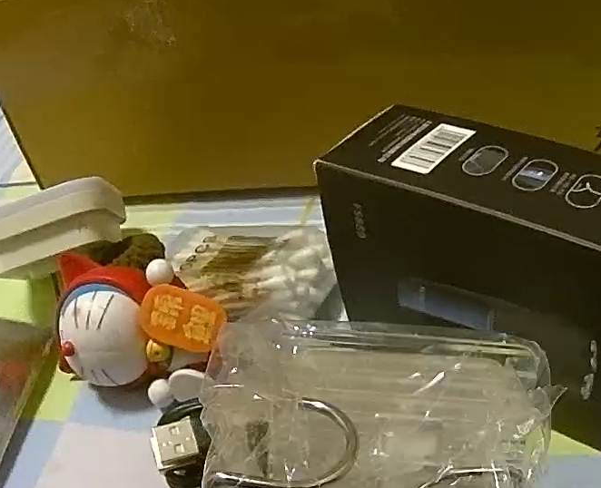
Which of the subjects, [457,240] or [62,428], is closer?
[457,240]

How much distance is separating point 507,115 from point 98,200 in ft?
0.585

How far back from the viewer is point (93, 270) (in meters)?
0.247

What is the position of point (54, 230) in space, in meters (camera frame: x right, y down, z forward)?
(-0.106, -0.008, 0.282)

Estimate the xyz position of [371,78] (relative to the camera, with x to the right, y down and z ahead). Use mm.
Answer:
(29, -71, 285)

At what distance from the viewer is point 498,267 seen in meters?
0.181

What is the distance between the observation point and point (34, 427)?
0.252m

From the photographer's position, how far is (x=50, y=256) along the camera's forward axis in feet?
0.929

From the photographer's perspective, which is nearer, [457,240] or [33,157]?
[457,240]

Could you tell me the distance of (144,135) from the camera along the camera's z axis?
33.3 centimetres

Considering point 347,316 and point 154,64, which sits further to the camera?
point 154,64

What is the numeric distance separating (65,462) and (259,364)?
0.479 feet

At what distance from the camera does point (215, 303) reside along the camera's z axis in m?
0.231

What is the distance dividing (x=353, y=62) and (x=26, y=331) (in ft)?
0.578

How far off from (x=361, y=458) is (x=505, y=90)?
0.203 meters

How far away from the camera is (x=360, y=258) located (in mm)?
219

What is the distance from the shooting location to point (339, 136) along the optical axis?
1.017 ft

